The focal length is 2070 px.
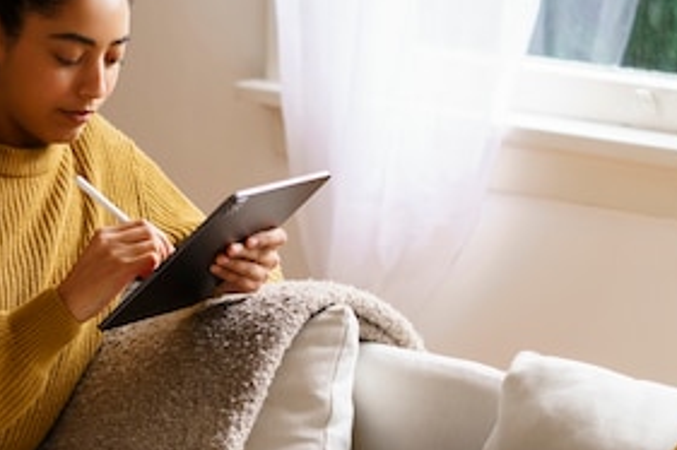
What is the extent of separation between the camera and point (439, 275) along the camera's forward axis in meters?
3.13

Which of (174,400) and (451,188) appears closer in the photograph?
(174,400)

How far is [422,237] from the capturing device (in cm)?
312

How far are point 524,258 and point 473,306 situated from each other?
0.40 ft

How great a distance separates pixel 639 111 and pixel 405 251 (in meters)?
0.40

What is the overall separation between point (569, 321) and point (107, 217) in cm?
88

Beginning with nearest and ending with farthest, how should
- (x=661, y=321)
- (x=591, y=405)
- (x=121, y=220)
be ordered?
(x=591, y=405)
(x=121, y=220)
(x=661, y=321)

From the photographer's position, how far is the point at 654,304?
300 cm

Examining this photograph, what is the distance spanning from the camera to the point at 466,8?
303 cm

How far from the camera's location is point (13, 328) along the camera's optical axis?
220 centimetres

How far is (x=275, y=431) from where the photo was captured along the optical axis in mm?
2269

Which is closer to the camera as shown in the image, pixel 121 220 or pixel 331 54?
pixel 121 220

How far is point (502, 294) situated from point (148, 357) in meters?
0.95

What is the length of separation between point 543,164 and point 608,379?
3.47 ft

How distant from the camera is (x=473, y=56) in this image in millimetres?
3037

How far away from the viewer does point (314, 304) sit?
7.72 feet

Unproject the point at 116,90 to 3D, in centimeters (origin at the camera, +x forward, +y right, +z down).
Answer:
(368, -39, -24)

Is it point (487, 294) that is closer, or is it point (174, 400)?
point (174, 400)

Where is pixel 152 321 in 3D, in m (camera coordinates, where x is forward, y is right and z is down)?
(2.40, -0.21, 0.11)

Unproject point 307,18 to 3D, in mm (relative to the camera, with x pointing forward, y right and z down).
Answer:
(3210, -49, -319)

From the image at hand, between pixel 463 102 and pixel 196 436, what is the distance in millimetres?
977

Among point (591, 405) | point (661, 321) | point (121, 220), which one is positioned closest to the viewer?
point (591, 405)

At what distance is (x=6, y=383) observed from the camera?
7.23ft
